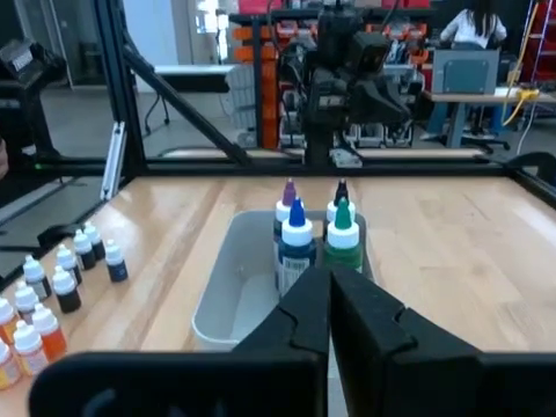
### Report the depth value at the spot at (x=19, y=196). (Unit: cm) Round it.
~270 cm

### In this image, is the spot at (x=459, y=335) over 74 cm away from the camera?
No

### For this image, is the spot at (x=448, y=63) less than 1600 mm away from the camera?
No

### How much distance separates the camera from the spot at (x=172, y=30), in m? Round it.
~4.55 m

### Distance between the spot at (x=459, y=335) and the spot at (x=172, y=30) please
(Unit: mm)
~4988 mm

